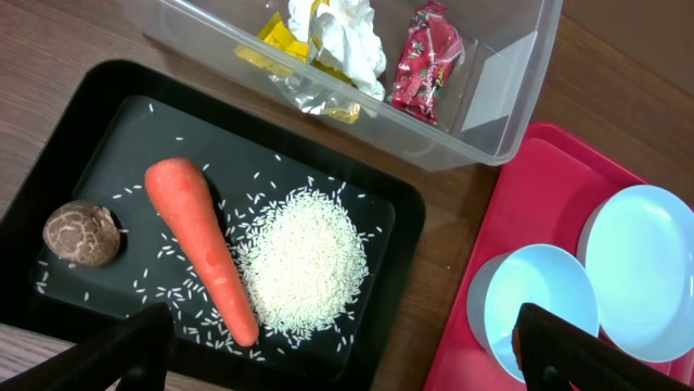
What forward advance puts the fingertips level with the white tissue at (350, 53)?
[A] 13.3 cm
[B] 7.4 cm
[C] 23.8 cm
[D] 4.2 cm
[C] 23.8 cm
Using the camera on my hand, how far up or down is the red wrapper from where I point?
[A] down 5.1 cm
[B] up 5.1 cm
[B] up 5.1 cm
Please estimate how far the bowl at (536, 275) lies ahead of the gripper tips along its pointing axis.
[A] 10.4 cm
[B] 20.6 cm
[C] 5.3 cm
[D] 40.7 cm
[B] 20.6 cm
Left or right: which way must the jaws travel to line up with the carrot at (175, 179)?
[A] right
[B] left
[B] left
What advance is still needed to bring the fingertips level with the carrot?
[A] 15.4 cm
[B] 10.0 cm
[A] 15.4 cm
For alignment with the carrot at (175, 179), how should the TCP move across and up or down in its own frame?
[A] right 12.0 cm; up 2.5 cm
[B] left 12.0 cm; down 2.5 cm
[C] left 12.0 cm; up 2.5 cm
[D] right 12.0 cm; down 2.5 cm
[B] left 12.0 cm; down 2.5 cm
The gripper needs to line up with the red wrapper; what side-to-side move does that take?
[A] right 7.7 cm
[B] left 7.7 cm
[A] right 7.7 cm
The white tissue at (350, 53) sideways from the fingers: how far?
right 0.3 cm
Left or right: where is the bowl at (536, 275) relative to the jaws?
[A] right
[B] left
[A] right
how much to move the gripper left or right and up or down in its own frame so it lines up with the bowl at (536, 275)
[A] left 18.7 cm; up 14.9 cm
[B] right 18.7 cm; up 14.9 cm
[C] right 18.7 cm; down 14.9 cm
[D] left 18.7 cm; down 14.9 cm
[C] right 18.7 cm; down 14.9 cm
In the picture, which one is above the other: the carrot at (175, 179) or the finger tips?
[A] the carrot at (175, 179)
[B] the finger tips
[A] the carrot at (175, 179)
